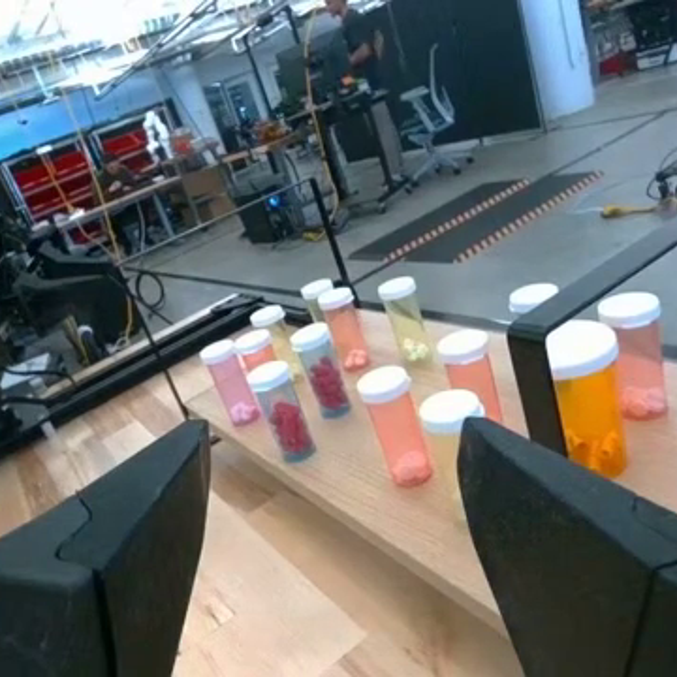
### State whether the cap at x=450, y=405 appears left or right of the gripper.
Hmm, right.

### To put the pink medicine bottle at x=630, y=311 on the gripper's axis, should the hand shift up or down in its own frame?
Go down.

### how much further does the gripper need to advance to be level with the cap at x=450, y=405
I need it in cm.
12.8 cm along the approach axis.

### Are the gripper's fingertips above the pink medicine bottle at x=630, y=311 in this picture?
No.

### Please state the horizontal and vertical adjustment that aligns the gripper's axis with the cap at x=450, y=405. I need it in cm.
Go 6.2 cm right and 5.7 cm down.

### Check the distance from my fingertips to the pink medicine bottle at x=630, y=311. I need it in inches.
8.6 in in a straight line.

